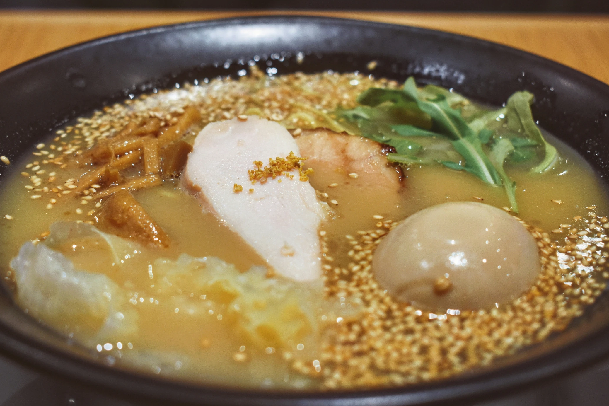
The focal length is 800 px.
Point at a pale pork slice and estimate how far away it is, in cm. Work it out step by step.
Pixel: (267, 202)
Endpoints: (208, 124), (318, 277)
Size in the image = sqrt((318 - 208)**2 + (277 - 124)**2) = 188 px
Real size ~ 5.9 cm
Distance = focal length * real size / size in the image = 800 * 5.9 / 188 = 25.1 cm
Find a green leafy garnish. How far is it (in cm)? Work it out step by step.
Pixel: (452, 126)
Endpoints: (336, 110), (557, 153)
Size in the image = sqrt((557 - 336)**2 + (153 - 110)**2) = 225 px
Real size ~ 8.0 cm
Distance = focal length * real size / size in the image = 800 * 8.0 / 225 = 28.4 cm
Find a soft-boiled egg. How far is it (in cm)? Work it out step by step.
Pixel: (458, 257)
Endpoints: (372, 261), (537, 254)
Size in the image = sqrt((537 - 372)**2 + (261 - 254)**2) = 165 px
Real size ~ 4.4 cm
Distance = focal length * real size / size in the image = 800 * 4.4 / 165 = 21.3 cm
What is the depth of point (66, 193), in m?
0.250
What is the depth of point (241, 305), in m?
0.205
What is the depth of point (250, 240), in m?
0.234
